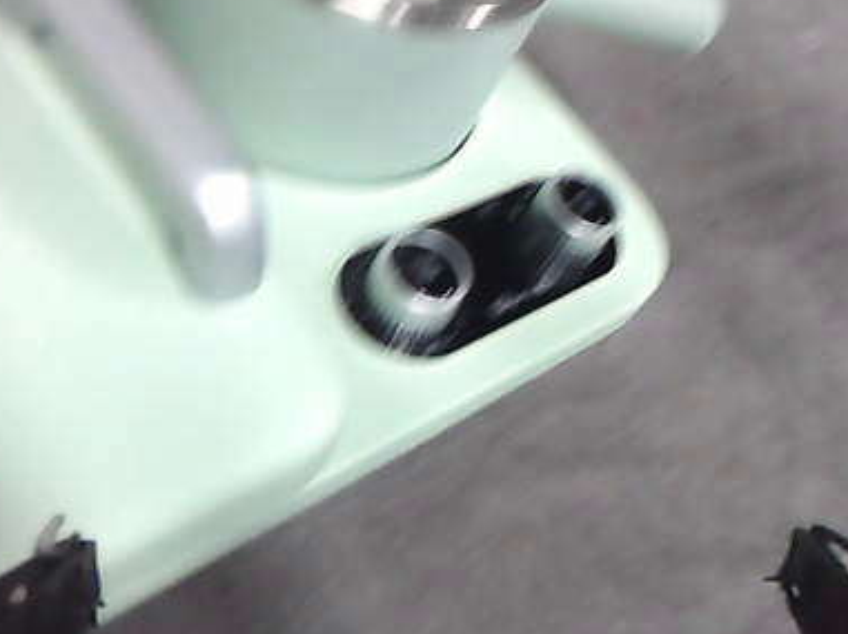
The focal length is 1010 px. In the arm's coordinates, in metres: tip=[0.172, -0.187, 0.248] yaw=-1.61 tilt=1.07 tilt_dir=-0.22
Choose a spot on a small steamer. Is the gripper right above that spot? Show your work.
Small steamer: at (332, 30)
Going straight down, the gripper lands: below the image
Gap right in the image ≈ -0.012 m
Gap up in the image ≈ 0.208 m
Image right, in the arm's axes = (cos(yaw), sin(yaw)) = (cos(-1.61), sin(-1.61)) = (-0.039, -0.999)
Image up, in the arm's axes = (-sin(yaw), cos(yaw)) = (0.999, -0.039)
Move = gap right · image right + gap up · image up = -0.012 · (-0.039, -0.999) + 0.208 · (0.999, -0.039) = (0.208, 0.004) m
Goal = tip + move = (0.172, -0.187) + (0.208, 0.004) = (0.380, -0.183) m
Length of the move = √(0.208² + 0.004²) = 0.208 m
Lined up (within 0.02 m)? 0.208 ≥ 0.02, so no
